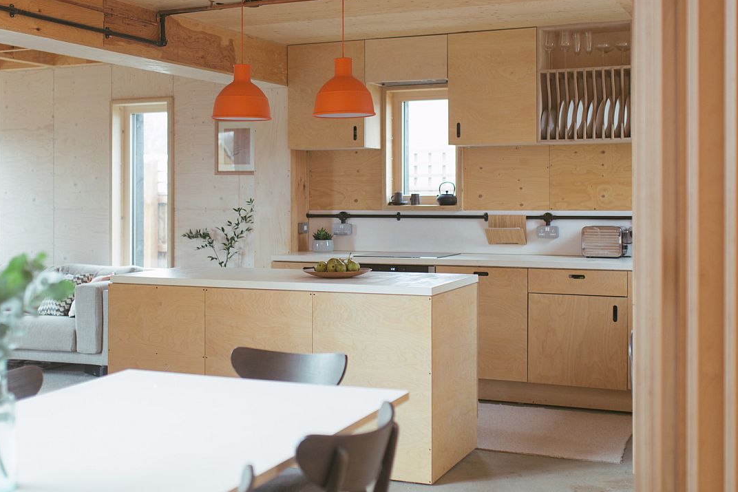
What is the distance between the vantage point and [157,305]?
4.95 m

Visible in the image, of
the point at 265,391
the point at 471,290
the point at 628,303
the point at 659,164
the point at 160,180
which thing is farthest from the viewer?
the point at 160,180

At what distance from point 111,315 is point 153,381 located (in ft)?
7.21

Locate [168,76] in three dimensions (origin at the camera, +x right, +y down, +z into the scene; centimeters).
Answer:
(-167, -141, 794)

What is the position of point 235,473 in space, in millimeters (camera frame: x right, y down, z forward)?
(-272, 463, 1962)

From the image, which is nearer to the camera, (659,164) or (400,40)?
(659,164)

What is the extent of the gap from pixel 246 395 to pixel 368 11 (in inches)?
142

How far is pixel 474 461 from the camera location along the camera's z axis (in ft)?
15.9

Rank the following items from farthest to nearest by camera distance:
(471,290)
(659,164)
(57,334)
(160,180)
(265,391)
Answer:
(160,180)
(57,334)
(471,290)
(265,391)
(659,164)

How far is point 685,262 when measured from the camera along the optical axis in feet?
6.94

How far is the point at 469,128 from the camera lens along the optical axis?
6.63 meters

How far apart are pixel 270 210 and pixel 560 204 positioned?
2179 millimetres

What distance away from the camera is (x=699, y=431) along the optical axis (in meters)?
2.10

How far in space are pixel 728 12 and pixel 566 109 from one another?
460 centimetres

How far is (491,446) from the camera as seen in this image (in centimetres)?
513

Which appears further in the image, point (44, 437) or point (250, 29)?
point (250, 29)

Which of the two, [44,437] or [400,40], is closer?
[44,437]

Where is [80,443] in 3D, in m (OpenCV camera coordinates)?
(-0.66, 0.45, 2.21)

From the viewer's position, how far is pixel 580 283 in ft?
19.8

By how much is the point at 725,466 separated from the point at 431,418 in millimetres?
2434

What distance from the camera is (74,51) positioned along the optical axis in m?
5.29

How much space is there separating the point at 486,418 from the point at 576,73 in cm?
238

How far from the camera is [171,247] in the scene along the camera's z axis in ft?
26.5
